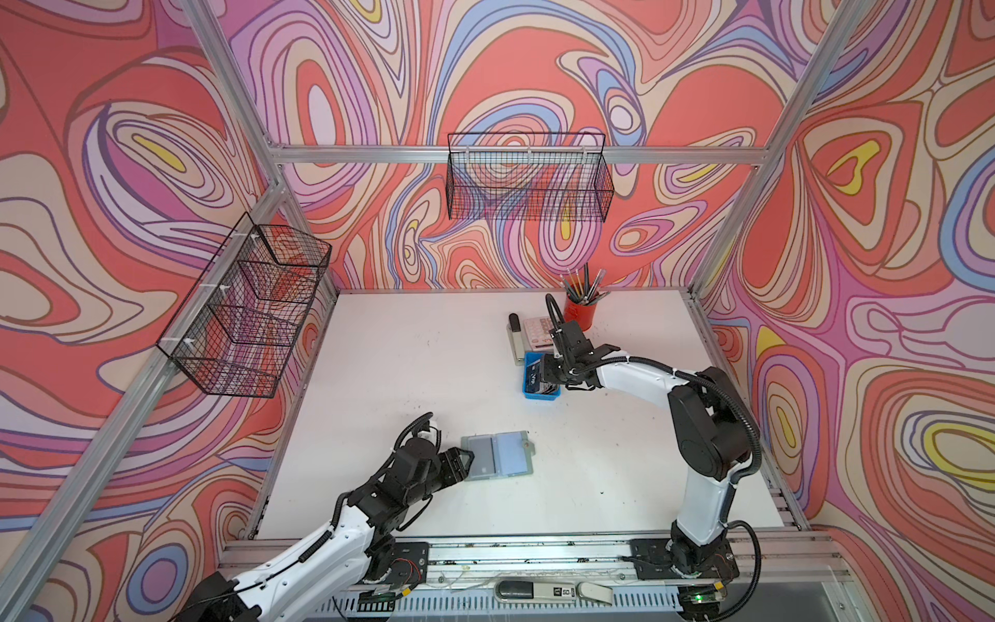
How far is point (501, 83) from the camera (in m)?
0.84
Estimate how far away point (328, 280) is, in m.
1.21
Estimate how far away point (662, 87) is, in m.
0.84
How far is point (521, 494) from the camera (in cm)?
83.7
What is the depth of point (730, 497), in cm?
56.4
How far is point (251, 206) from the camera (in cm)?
87.5
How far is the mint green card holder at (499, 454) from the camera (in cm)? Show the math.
Edge pixels: (497, 432), (501, 477)
True span: about 10.2 cm
Apparent span = sqrt((501 - 497)^2 + (477 - 432)^2) = 45 px
Focal length: about 380 px
Distance from the camera = focal length * true span / apparent span = 380 * 10.2 / 45 = 86.1 cm
